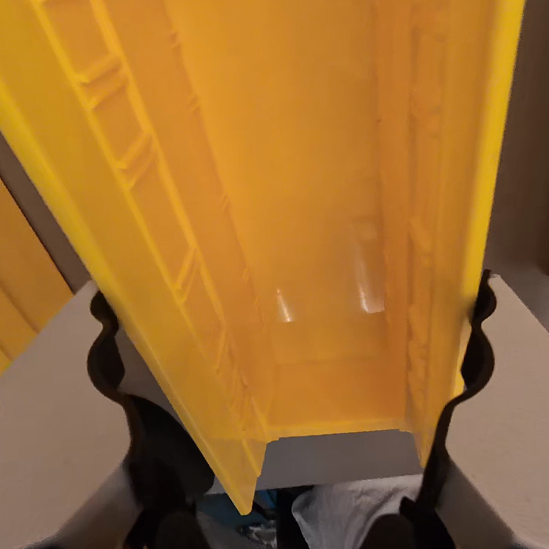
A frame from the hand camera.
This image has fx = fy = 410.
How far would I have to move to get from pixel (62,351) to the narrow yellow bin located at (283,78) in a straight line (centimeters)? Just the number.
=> 14.0
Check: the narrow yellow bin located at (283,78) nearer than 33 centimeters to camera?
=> Yes.
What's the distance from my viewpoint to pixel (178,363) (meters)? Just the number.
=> 0.149
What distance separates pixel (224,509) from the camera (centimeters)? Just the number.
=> 218.3
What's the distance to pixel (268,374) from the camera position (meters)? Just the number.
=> 0.251
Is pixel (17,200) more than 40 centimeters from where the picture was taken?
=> No.
